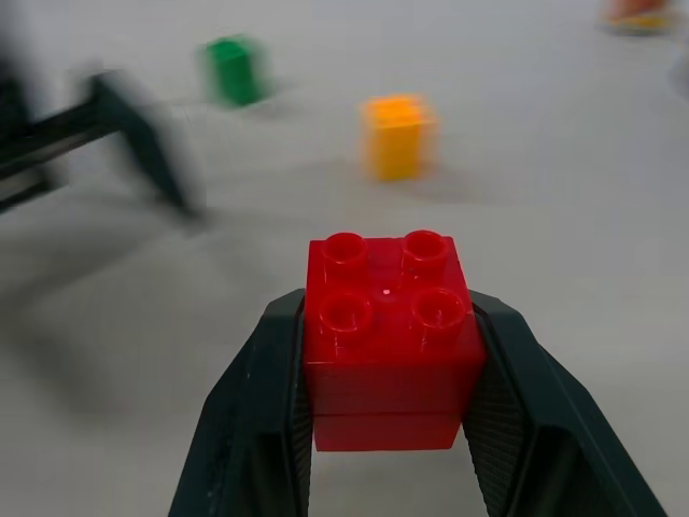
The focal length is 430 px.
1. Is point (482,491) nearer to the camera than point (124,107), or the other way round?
point (482,491)
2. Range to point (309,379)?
~7.1 cm
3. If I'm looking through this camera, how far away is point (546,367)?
~6.4 cm
